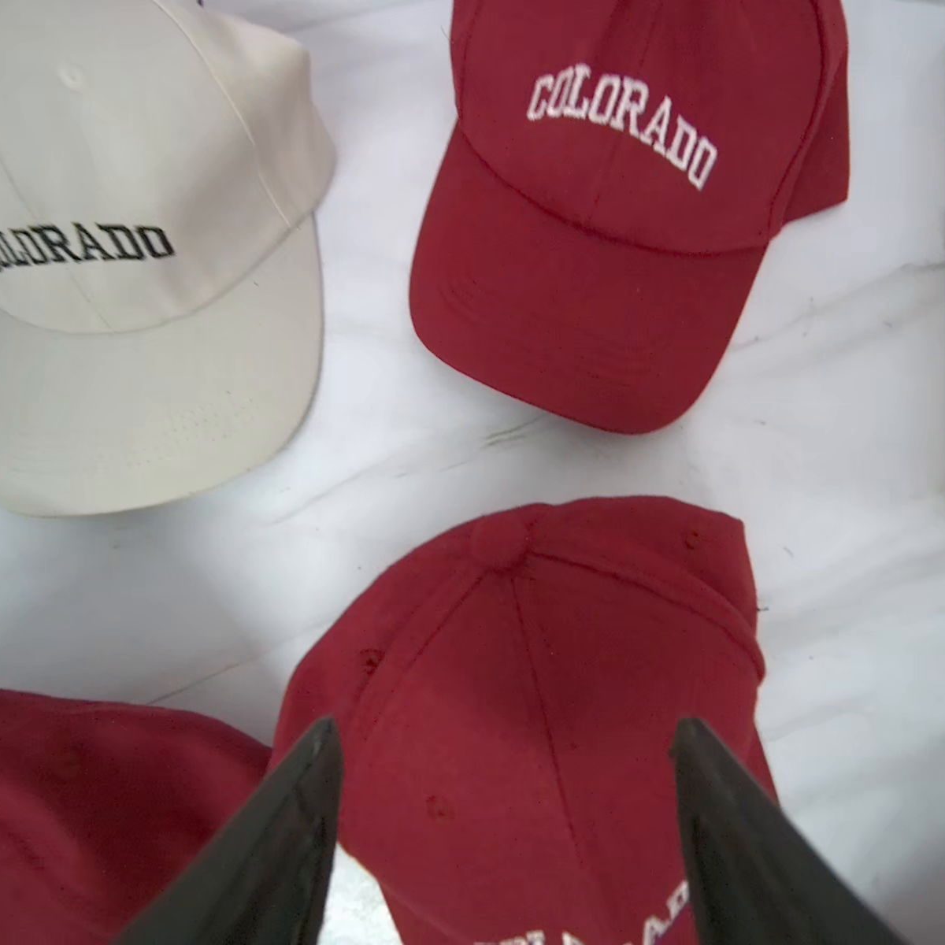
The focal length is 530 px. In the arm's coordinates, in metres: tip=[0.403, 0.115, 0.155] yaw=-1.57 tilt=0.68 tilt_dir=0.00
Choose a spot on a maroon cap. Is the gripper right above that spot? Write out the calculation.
Maroon cap: pixel (528, 654)
Spot straight below the gripper: (508, 700)
Gap right in the picture: about 0.005 m
Gap up in the picture: about 0.010 m
Picture right, in the arm's axes = (cos(yaw), sin(yaw)) = (cos(-1.57), sin(-1.57)) = (0.001, -1.000)
Picture up, in the arm's axes = (-sin(yaw), cos(yaw)) = (1.000, 0.001)
Move = gap right * picture right + gap up * picture up = 0.005 * (0.001, -1.000) + 0.010 * (1.000, 0.001) = (0.010, -0.005) m
Target = tip + move = (0.403, 0.115) + (0.010, -0.005) = (0.413, 0.110) m
Length of the move = sqrt(0.010^2 + (-0.005)^2) = 0.011 m
Lined up (within 0.02 m)? 0.011 < 0.02, so yes
